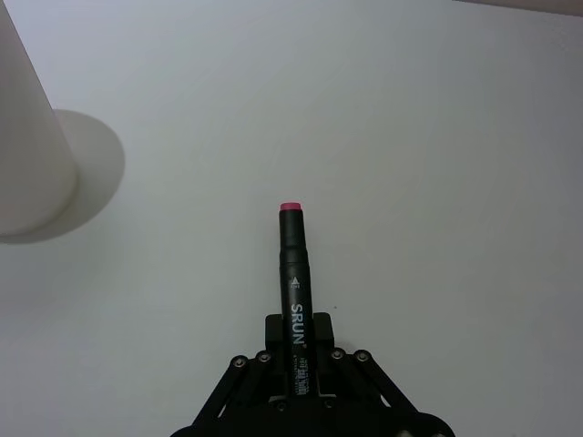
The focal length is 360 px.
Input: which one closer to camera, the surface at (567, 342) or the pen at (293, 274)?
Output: The pen at (293, 274) is closer to the camera.
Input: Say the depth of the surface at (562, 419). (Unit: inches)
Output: About 7 inches from the camera.
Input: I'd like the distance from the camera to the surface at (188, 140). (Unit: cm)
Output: The depth is 21 centimeters.
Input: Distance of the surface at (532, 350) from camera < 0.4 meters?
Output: yes
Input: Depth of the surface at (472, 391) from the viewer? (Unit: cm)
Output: The depth is 18 centimeters.
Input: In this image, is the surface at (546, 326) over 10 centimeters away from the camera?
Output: yes
